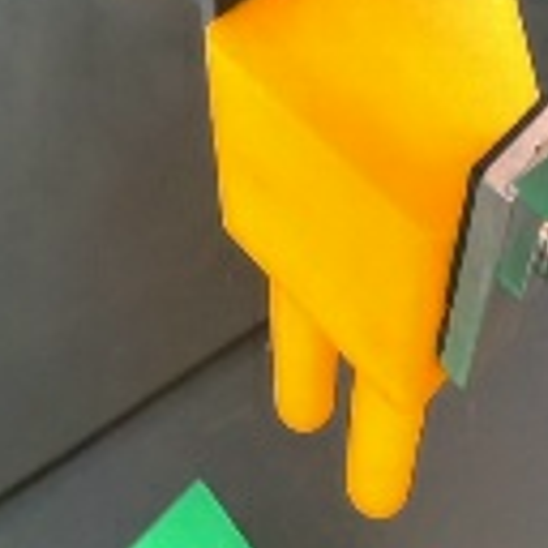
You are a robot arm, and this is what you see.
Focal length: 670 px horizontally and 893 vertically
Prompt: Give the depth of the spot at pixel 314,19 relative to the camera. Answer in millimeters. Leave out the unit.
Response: 146

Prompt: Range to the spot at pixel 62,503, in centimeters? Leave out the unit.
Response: 32.2

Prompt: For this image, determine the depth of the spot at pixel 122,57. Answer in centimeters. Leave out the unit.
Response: 32.9

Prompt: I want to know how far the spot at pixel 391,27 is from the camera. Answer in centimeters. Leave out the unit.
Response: 14.4

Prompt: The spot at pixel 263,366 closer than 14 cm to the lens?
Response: No

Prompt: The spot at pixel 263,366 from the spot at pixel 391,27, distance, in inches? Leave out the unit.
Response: 8.9

